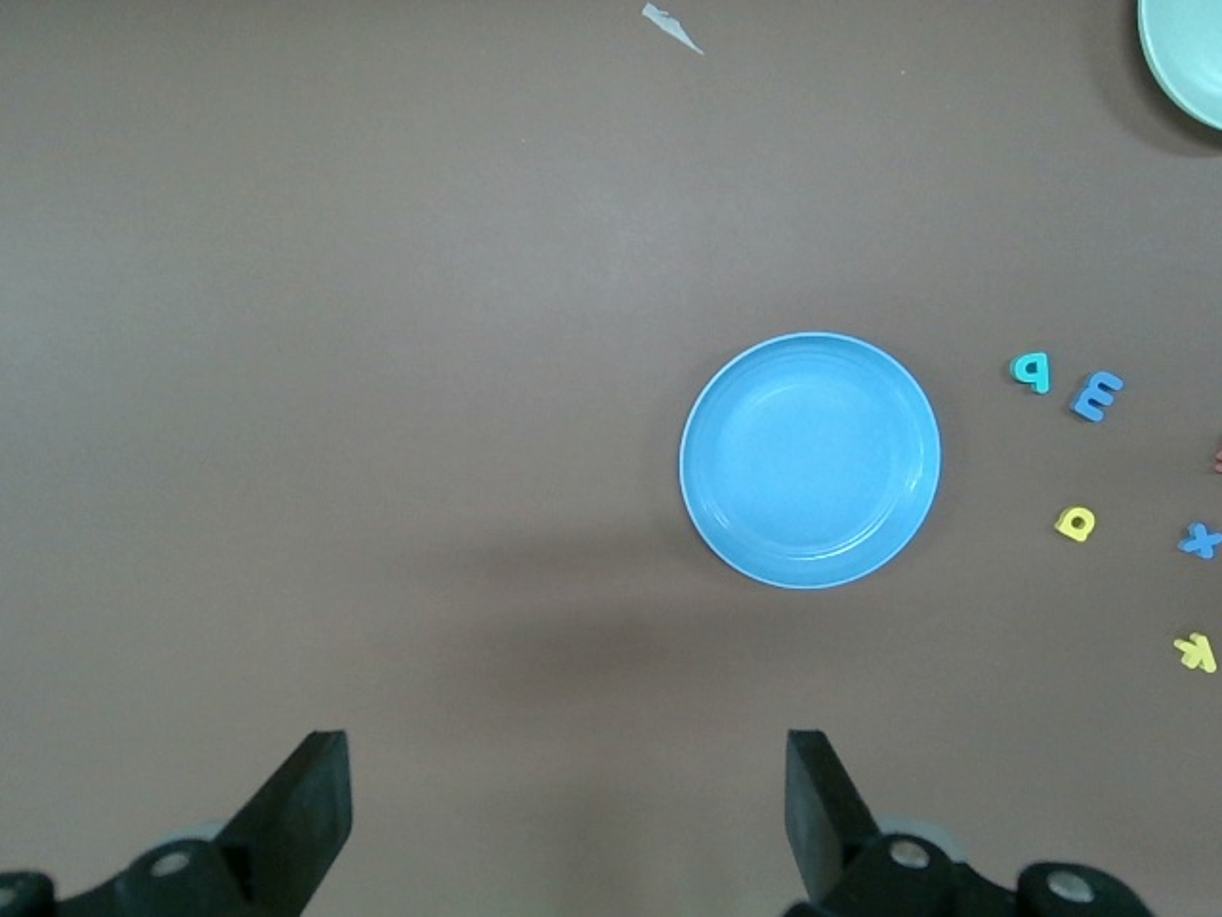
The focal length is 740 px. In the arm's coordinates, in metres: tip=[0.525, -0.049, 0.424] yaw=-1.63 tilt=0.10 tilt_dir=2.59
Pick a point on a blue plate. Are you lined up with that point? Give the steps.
Blue plate: pixel (812, 449)
Going straight down, the gripper lands at: (628, 452)
Error right in the picture ~ 0.143 m
Error up in the picture ~ 0.001 m
Picture right, in the arm's axes = (cos(yaw), sin(yaw)) = (cos(-1.63), sin(-1.63)) = (-0.059, -0.998)
Picture up, in the arm's axes = (-sin(yaw), cos(yaw)) = (0.998, -0.059)
Move = error right * picture right + error up * picture up = 0.143 * (-0.059, -0.998) + 0.001 * (0.998, -0.059) = (-0.007, -0.143) m
New position = tip + move = (0.525, -0.049) + (-0.007, -0.143) = (0.518, -0.192) m
Distance to move = sqrt((-0.007)**2 + (-0.143)**2) = 0.143 m
Lined up (within 0.02 m)? 0.143 >= 0.02, so no
